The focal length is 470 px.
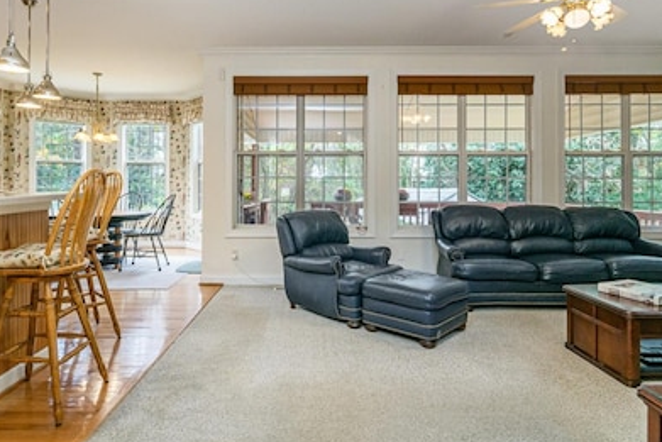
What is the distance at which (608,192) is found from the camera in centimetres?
545

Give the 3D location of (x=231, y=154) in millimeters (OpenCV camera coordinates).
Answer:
(-1141, -768, 5215)

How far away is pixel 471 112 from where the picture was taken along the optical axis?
5394 millimetres

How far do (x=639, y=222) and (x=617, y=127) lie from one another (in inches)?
43.6

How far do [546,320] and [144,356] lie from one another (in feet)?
10.5

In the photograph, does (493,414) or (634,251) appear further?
(634,251)

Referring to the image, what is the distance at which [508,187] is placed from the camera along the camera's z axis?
547 cm

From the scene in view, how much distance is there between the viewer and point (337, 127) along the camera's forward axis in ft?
17.6

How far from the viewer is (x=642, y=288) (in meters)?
3.11

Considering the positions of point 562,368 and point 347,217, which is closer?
point 562,368

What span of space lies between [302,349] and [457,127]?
10.8 feet

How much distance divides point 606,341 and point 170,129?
698cm

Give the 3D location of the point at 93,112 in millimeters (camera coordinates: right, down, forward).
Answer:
(-3978, -1834, 7548)

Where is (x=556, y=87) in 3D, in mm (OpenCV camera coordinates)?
(2542, -1535, 5245)

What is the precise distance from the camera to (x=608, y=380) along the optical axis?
293 cm

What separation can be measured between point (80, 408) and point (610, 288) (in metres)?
3.28

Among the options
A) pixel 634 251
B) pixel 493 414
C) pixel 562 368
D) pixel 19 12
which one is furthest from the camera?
pixel 634 251

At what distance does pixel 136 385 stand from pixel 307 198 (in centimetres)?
309

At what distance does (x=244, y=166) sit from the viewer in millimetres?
5404

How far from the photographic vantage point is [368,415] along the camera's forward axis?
246 cm

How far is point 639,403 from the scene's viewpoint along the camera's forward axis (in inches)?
103

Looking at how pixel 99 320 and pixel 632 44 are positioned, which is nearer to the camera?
pixel 99 320

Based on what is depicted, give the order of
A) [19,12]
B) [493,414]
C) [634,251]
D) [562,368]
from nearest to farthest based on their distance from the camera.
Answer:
1. [493,414]
2. [562,368]
3. [19,12]
4. [634,251]
